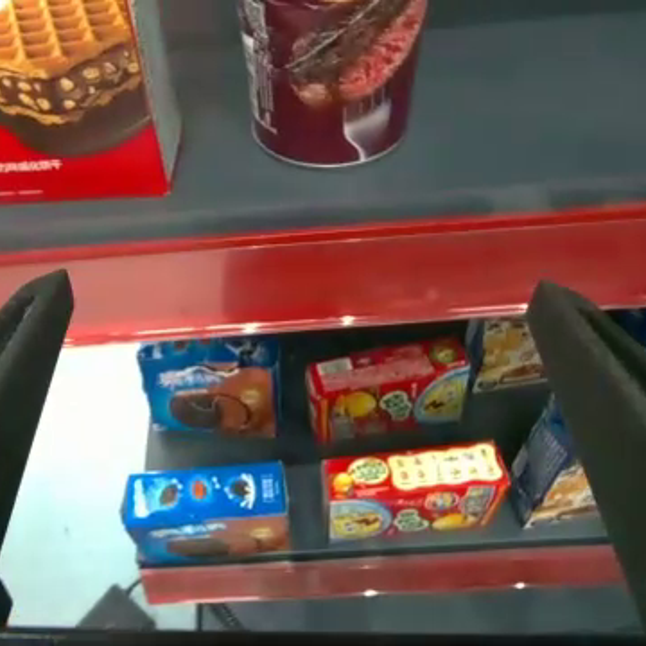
If the camera swivels sideways, in which direction, left or right, is the wafer box located at 24,88 lost before it is ever centred?
A. left
B. right
Answer: B
If I flick the wafer box located at 24,88 sideways toward whichever left-or-right border of the image is closest, does it go right or left?
A. left
B. right
Answer: A
